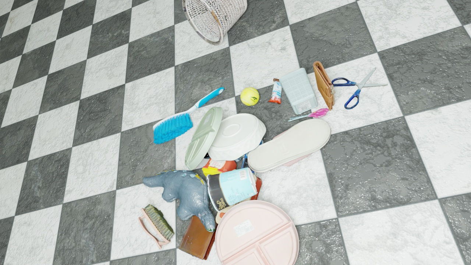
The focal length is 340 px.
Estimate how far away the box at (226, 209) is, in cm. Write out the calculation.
Opposite edges: (260, 178), (216, 223)
True size parallel to the image plane ≈ 19.0 cm
Size in the image = √((260 − 216)² + (223 − 178)²) = 63 px
Distance from the camera = focal length × true size / size in the image = 340 × 19.0 / 63 = 102.5 cm
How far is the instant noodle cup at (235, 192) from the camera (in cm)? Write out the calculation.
Opposite edges: (208, 194), (255, 184)
True size parallel to the image plane ≈ 13.5 cm
Size in the image = √((255 − 208)² + (194 − 184)²) = 48 px
Distance from the camera = focal length × true size / size in the image = 340 × 13.5 / 48 = 95.6 cm
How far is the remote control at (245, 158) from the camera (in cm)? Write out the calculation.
Opposite edges: (262, 140), (252, 173)
True size parallel to the image plane ≈ 11.2 cm
Size in the image = √((262 − 252)² + (173 − 140)²) = 34 px
Distance from the camera = focal length × true size / size in the image = 340 × 11.2 / 34 = 112.0 cm
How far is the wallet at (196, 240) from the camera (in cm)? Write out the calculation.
Opposite edges: (198, 217), (182, 251)
True size parallel to the image plane ≈ 11.3 cm
Size in the image = √((198 − 182)² + (251 − 217)²) = 38 px
Distance from the camera = focal length × true size / size in the image = 340 × 11.3 / 38 = 101.1 cm
